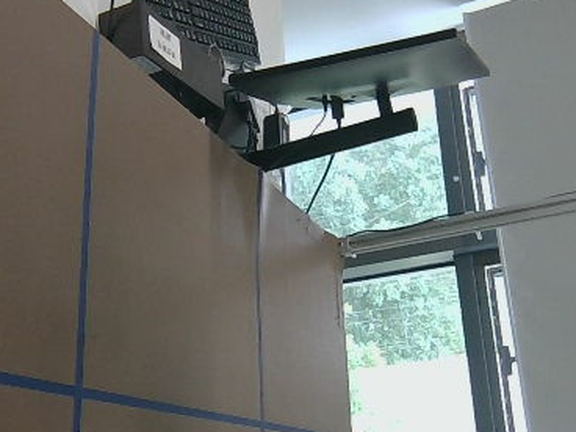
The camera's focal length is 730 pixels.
The nearer to the camera, of the point at (x=97, y=69) and the point at (x=273, y=194), is the point at (x=97, y=69).
The nearer to the camera, of the point at (x=151, y=406) and the point at (x=343, y=348), is the point at (x=151, y=406).
The nearer to the camera, of the point at (x=334, y=249) and the point at (x=38, y=86), is the point at (x=38, y=86).
The camera is separated from the point at (x=374, y=94) by 123 centimeters.
The distance of the point at (x=374, y=94) from the point at (x=97, y=69) is about 55 centimeters.
